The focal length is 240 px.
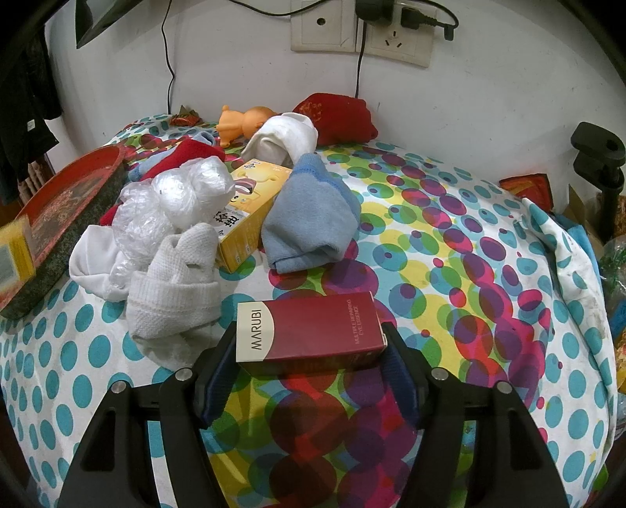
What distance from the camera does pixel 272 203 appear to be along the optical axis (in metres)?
0.153

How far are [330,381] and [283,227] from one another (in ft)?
0.282

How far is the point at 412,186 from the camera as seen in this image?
0.698ft

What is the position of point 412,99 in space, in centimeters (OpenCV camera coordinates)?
(11.7, -19.5, 21.6)

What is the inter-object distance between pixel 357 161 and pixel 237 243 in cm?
16.7

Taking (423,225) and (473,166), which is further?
(473,166)

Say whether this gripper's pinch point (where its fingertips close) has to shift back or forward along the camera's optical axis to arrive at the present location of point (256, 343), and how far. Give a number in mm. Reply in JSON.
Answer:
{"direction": "back", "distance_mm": 37}

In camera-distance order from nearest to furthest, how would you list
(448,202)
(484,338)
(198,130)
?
(484,338)
(448,202)
(198,130)

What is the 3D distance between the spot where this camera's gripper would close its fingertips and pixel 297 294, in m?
0.024

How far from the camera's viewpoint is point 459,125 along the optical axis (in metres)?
0.212

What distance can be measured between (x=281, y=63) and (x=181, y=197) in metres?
0.272

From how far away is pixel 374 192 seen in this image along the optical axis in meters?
0.204

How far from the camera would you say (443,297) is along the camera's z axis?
0.450ft

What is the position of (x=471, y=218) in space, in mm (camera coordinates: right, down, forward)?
(149, -44, 188)

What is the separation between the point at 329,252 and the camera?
12.7 cm

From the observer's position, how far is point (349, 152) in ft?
0.825

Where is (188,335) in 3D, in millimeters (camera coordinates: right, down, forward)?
(-62, 35, 105)

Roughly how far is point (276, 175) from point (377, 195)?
9.0 cm

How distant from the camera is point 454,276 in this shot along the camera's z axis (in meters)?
0.147

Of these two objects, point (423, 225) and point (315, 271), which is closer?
point (315, 271)

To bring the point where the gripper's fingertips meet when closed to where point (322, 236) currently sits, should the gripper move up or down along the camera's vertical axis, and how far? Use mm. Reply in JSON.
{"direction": "up", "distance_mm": 51}

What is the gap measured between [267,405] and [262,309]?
1.89 inches

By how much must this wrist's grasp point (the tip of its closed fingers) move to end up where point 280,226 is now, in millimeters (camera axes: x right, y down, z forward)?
(-19, -58, 7)

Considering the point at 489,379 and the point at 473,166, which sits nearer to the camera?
the point at 489,379

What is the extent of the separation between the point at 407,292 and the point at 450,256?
53 mm

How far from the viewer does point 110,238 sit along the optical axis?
10.9 centimetres

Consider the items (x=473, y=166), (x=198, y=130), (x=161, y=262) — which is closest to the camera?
(x=161, y=262)
